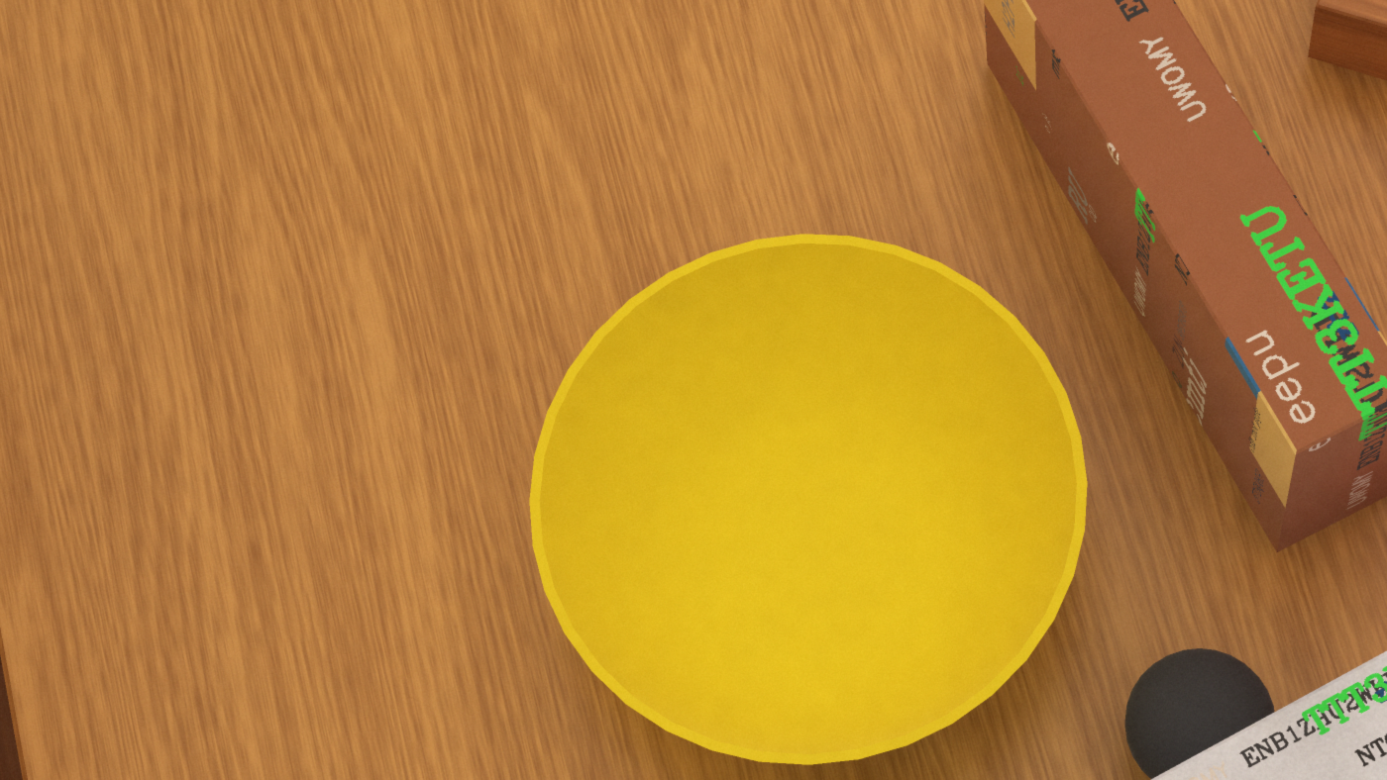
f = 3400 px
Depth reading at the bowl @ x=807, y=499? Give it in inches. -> 40.5 inches
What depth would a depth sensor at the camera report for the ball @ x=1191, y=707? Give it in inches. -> 37.6 inches
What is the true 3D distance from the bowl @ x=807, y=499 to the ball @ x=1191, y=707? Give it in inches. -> 5.5 inches
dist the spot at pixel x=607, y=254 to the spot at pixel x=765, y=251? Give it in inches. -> 2.9 inches
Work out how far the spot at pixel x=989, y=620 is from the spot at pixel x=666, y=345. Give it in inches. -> 5.0 inches
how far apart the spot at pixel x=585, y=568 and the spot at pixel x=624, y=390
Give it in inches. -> 2.2 inches
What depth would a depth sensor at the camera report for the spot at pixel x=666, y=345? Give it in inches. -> 40.2 inches
